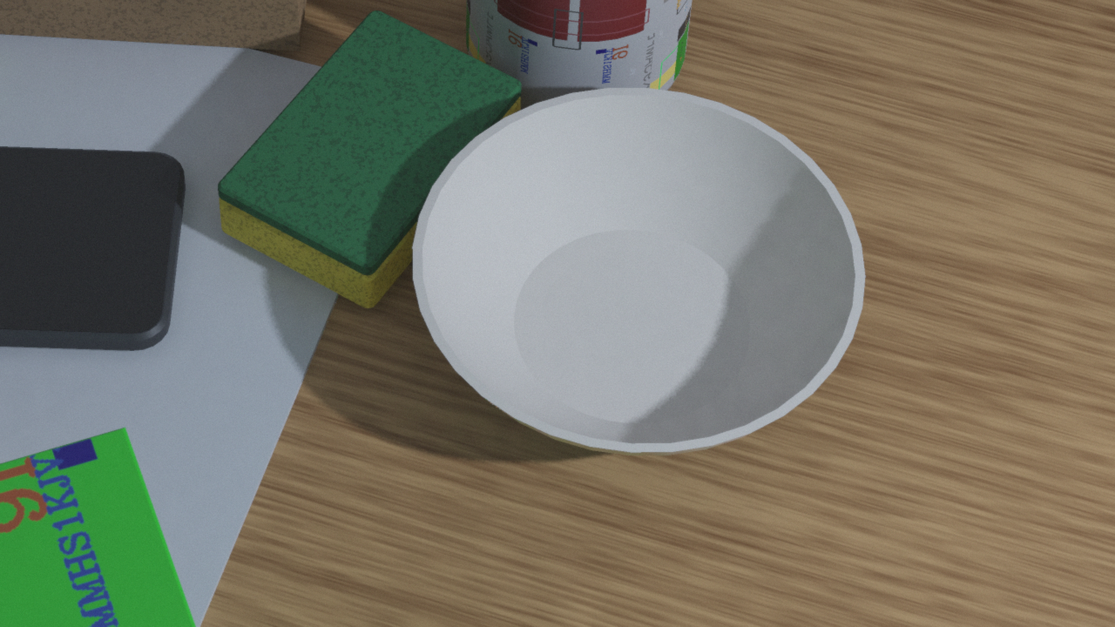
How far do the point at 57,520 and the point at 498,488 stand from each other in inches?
9.49

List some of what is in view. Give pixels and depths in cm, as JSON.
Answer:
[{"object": "sponge", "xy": [361, 156], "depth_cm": 87.1}]

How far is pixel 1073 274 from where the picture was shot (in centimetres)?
88.9

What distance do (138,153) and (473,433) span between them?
14.6 centimetres

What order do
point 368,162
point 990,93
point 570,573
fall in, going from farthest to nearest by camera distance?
point 990,93, point 368,162, point 570,573

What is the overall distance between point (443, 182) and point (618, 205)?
0.064 metres

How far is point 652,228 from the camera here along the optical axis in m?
0.886

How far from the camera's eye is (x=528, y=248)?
87.6cm

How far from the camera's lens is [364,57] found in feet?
2.935

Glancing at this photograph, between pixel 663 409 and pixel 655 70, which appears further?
pixel 655 70

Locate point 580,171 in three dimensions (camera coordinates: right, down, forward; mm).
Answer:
(7, -45, 883)

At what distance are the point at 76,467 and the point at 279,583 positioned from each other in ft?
0.654

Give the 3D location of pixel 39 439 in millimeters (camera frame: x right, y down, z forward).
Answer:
(-156, 38, 834)

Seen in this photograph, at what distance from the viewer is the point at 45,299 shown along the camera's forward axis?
0.854 m

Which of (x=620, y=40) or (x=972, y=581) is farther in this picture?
(x=620, y=40)

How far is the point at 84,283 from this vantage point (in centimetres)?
85.8

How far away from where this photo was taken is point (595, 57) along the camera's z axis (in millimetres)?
883

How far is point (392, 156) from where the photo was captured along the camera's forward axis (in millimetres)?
872
